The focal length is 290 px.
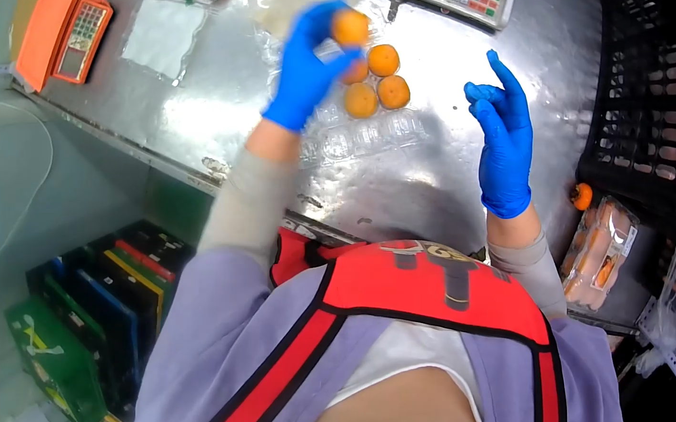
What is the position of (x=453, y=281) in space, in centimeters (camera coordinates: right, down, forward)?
(10.7, 6.7, 25.2)

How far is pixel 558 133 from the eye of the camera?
1.359 feet

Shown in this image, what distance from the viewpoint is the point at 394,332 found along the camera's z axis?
22.1 centimetres

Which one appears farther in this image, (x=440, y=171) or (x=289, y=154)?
(x=440, y=171)

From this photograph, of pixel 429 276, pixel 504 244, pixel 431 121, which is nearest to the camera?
pixel 429 276

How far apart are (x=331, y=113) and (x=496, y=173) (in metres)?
0.286

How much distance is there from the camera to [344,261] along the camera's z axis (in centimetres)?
28.6

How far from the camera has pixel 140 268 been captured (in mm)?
1113

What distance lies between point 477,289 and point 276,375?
0.187m

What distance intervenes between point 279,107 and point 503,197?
261 mm

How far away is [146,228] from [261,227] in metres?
1.386

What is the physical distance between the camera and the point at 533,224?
0.918 ft

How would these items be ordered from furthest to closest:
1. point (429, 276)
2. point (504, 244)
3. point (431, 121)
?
1. point (431, 121)
2. point (504, 244)
3. point (429, 276)

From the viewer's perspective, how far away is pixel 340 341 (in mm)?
205

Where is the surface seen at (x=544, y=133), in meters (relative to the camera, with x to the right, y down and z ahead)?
(0.375, -0.125, 0.416)

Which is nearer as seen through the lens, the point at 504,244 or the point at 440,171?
the point at 504,244

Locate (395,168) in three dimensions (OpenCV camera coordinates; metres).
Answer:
(0.094, -0.068, 0.473)

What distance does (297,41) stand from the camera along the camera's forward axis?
27.8 centimetres

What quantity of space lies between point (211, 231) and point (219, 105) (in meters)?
0.253

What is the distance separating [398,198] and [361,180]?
68 mm

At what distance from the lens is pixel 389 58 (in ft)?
1.282

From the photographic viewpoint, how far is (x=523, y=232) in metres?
0.284

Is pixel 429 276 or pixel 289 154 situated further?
pixel 289 154
